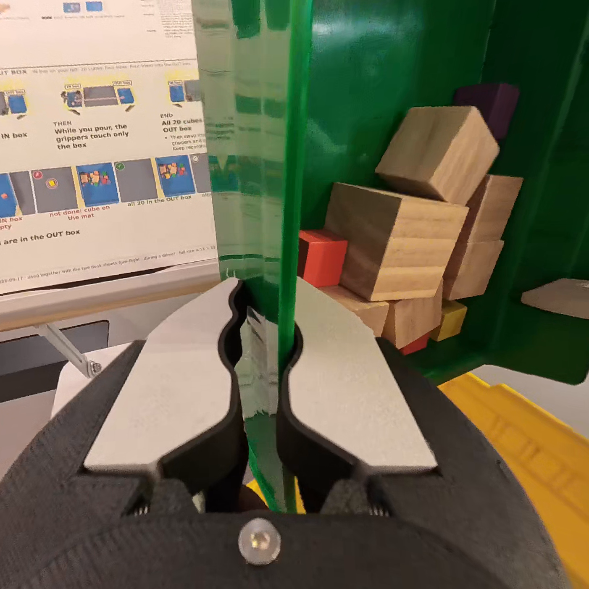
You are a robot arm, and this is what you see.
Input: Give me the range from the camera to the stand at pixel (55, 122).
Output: 0.273 m, roughly.
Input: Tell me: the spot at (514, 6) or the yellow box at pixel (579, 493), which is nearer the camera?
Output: The spot at (514, 6) is closer to the camera.
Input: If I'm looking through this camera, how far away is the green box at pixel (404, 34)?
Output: Close to 0.181 m.
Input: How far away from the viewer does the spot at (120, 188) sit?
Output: 0.278 m or so.
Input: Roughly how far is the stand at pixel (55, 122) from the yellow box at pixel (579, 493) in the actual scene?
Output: The distance is about 0.491 m.
